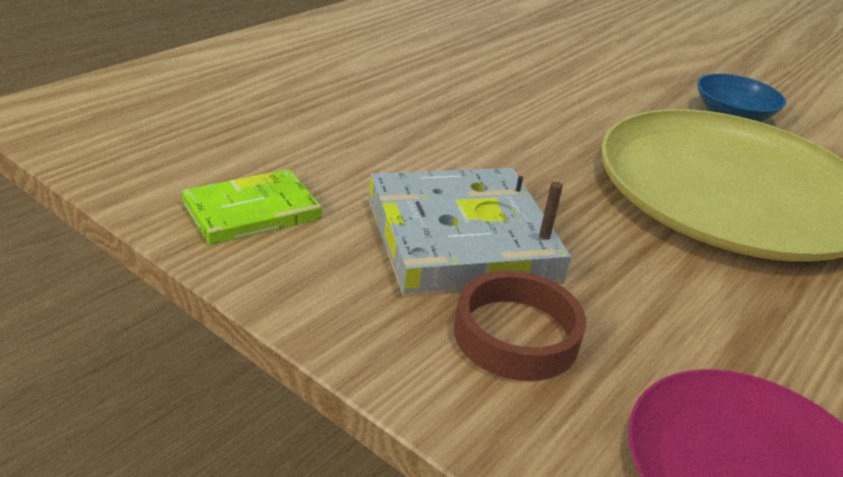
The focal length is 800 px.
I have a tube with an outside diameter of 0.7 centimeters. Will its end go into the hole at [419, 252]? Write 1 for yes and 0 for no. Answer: 1
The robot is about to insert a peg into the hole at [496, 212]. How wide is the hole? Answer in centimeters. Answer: 3.6
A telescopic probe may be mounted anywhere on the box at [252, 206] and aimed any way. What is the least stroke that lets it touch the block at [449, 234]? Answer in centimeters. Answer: 4.5
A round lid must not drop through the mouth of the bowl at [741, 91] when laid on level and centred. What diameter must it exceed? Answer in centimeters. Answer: 9.5
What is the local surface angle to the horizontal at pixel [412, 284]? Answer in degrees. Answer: 90
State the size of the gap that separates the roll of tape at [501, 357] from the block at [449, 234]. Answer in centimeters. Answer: 0.7
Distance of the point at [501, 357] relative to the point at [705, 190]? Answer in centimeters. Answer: 34.8
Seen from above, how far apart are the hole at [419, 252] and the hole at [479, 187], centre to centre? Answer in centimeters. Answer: 11.5
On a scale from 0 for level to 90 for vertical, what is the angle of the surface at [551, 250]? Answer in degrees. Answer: 0
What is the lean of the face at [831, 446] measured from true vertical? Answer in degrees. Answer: 66
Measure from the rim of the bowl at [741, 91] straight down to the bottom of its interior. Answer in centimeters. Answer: 2.7
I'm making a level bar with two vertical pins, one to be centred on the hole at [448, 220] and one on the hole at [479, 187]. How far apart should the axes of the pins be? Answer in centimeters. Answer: 6.3
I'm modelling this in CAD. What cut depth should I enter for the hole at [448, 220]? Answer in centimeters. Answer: 0.9
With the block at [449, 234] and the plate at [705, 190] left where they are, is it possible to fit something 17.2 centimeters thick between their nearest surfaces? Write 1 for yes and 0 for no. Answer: 0
